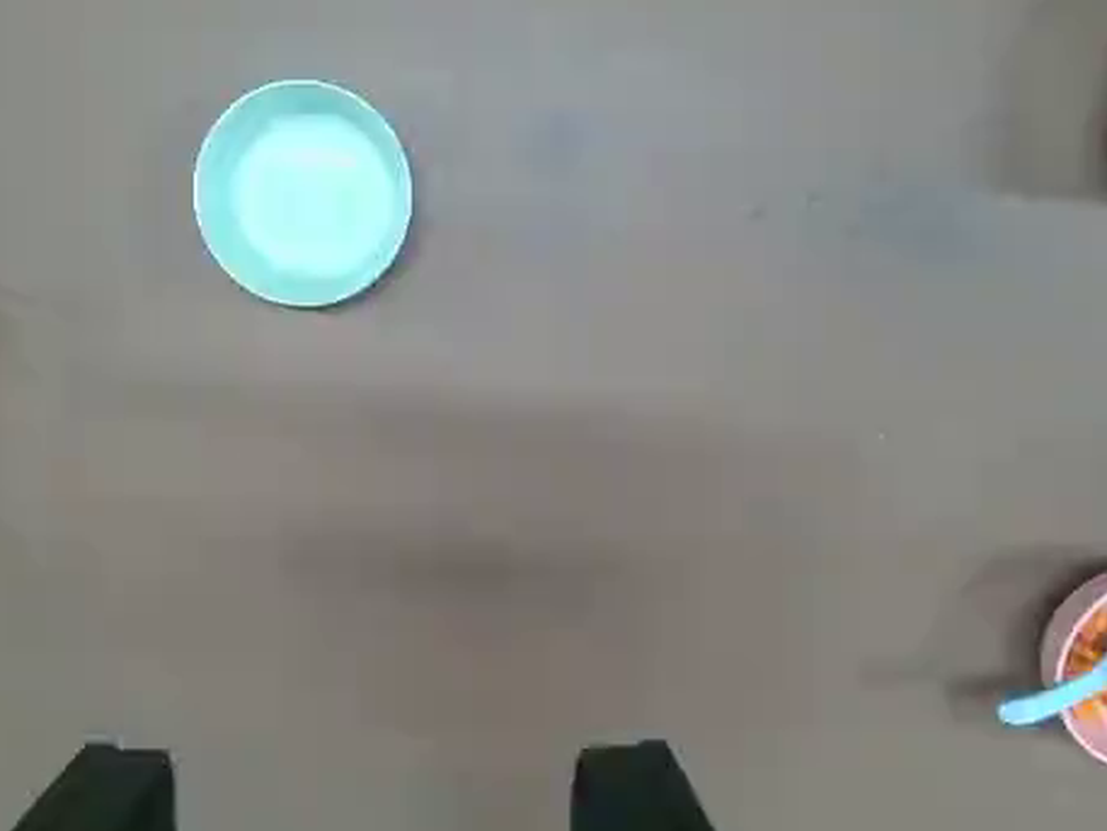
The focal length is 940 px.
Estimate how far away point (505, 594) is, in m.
0.612
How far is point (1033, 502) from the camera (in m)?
0.590
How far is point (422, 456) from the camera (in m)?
0.591
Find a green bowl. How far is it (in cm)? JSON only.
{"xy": [301, 180], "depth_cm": 54.5}
